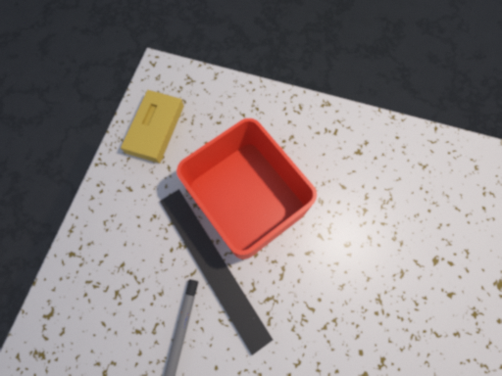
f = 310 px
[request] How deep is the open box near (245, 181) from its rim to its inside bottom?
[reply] ~5.4 centimetres
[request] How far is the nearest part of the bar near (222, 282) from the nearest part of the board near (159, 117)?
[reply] ~3.8 centimetres
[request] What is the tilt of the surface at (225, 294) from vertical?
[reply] ~90°
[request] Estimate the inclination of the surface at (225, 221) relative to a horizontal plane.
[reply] ~0°
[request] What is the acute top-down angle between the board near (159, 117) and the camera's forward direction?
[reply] ~17°
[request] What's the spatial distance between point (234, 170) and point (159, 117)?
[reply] ~10.4 centimetres
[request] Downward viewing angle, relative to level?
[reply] ~73°
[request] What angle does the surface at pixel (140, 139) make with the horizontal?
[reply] ~0°
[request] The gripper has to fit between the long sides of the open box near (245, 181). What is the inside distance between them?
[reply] ~8.6 centimetres
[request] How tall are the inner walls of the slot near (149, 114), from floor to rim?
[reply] ~0.5 centimetres
